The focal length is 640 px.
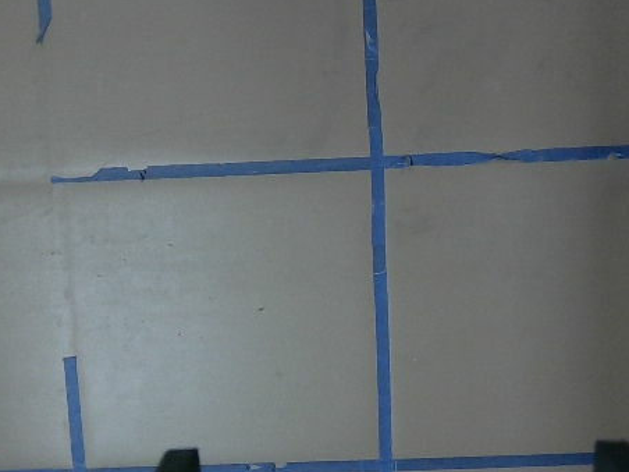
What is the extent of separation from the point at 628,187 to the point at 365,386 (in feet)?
0.824

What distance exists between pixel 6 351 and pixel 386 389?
0.981 feet

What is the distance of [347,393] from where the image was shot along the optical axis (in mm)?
505

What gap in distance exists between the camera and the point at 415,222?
1.590 ft

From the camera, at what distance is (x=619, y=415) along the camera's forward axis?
49.1 cm

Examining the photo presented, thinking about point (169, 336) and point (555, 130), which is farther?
point (169, 336)

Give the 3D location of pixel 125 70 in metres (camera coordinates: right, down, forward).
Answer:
(-0.141, -0.124, 0.487)

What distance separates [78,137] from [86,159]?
1.8 cm

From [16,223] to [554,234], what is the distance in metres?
0.411

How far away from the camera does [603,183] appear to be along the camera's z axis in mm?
471

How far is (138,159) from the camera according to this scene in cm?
49.4

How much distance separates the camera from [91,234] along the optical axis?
0.504 meters

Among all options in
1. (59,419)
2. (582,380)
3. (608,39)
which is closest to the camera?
(608,39)

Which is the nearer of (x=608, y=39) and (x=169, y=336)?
(x=608, y=39)

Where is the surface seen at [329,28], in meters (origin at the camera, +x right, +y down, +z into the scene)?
(0.011, -0.153, 0.472)

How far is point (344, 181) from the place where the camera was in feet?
1.591

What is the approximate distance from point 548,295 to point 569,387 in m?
0.075

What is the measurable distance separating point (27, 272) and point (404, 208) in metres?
0.295

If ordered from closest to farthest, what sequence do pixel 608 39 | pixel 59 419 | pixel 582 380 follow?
pixel 608 39 → pixel 582 380 → pixel 59 419

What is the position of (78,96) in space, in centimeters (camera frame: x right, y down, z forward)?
(-17.7, -10.5, 49.1)

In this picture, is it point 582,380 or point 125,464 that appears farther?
point 125,464

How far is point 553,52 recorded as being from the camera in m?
0.462

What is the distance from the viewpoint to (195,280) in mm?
502
